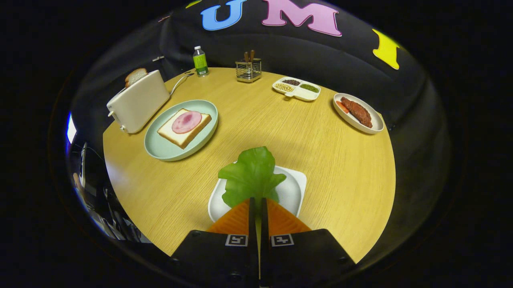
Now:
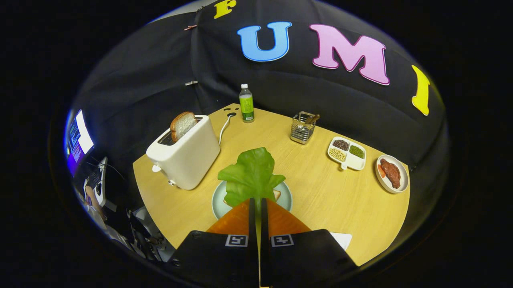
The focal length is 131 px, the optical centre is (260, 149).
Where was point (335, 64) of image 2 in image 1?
[283, 22]
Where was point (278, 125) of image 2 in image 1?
[228, 75]
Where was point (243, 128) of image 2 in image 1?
[196, 81]
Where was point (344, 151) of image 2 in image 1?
[292, 85]
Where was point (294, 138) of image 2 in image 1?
[239, 78]
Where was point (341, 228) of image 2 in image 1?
[287, 156]
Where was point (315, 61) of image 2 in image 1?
[264, 21]
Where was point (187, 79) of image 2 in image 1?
[154, 56]
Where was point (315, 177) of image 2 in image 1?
[254, 105]
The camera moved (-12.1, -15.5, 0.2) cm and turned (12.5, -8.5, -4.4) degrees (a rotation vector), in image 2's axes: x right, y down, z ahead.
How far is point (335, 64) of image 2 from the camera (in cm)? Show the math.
Match in image 1: (283, 22)
Lens distortion: too large to triangulate
Depth ≈ 36.6 cm
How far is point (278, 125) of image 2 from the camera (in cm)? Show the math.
Match in image 1: (228, 75)
Lens distortion: too large to triangulate
Depth ≈ 58.5 cm
